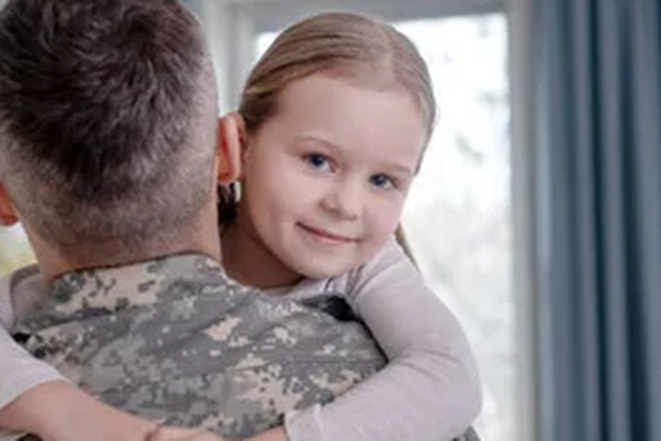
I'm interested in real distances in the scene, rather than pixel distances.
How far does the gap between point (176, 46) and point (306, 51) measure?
402 millimetres

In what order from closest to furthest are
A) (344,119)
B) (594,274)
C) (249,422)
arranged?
(249,422), (344,119), (594,274)

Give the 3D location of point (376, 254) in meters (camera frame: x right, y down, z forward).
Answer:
(0.05, 0.03, 1.28)

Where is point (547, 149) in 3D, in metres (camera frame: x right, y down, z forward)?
(0.61, -0.20, 3.69)

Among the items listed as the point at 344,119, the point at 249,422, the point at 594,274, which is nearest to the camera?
the point at 249,422

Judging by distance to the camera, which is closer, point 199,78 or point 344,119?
point 199,78

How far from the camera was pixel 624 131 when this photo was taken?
366cm

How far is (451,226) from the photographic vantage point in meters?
4.04

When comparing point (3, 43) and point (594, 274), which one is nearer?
point (3, 43)

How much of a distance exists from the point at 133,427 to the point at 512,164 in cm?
312

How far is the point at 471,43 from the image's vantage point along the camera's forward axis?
4.05m

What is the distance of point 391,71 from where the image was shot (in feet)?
4.32

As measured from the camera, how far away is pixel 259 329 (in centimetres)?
94

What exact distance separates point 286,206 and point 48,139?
1.35 feet

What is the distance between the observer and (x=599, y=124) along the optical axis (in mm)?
3656

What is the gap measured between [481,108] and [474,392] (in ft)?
9.93

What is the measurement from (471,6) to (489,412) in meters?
1.25

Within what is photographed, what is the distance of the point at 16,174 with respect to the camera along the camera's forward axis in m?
0.93

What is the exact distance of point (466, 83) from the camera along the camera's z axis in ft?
13.3

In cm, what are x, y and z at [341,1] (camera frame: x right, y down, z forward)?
(4, -69, 417)

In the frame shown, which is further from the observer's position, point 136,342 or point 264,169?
point 264,169

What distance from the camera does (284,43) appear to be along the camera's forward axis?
4.42ft

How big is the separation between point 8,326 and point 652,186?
275cm
